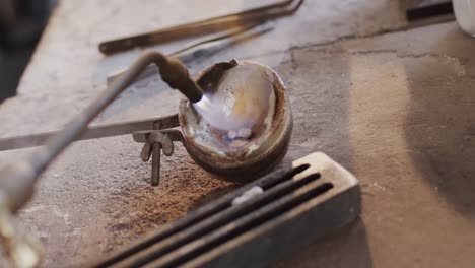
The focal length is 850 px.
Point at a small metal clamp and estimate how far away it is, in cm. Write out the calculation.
Location: (156, 147)
Edge pixels: (151, 185), (160, 130)
Size in the image = √((160 − 151)² + (185 − 130)²) = 56 px
Physical size ≈ 3.7 cm
Depth = focal length × physical size / size in the image = 850 × 3.7 / 56 = 56.2 cm
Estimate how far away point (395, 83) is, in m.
0.642
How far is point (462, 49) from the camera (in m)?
0.660
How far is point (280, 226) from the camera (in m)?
0.498
